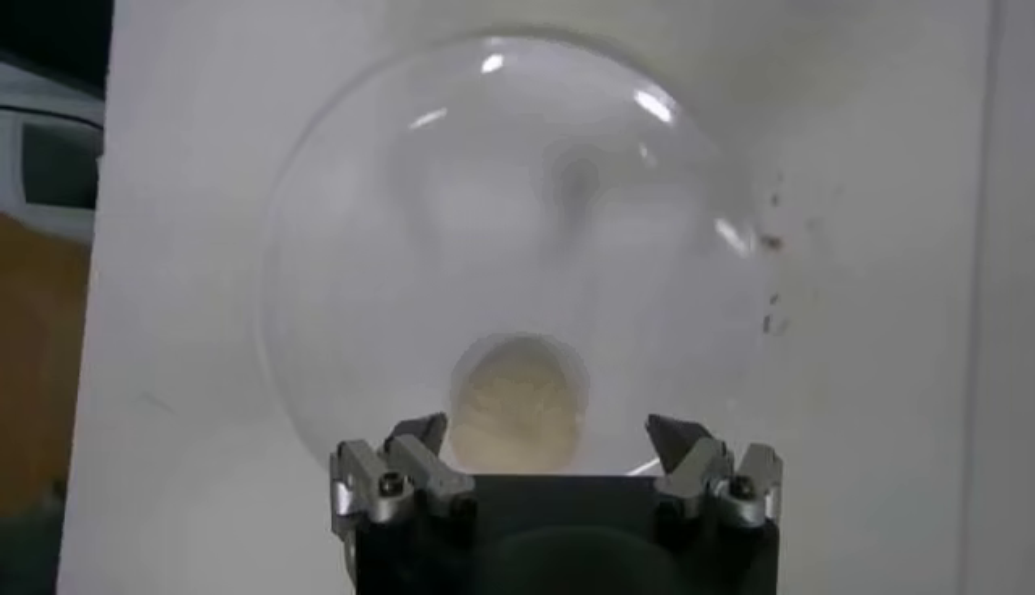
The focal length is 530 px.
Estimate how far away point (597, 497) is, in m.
0.155
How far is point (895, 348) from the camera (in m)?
0.381
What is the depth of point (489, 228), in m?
0.354
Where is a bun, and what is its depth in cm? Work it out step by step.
Position in the image: (547, 434)
Edges: (455, 406), (578, 406)
Span in pixels = 578 − 455 = 123 px
Physical span ≈ 8.2 cm
Distance from the camera = focal length × physical span / span in pixels = 530 × 8.2 / 123 = 35.3 cm
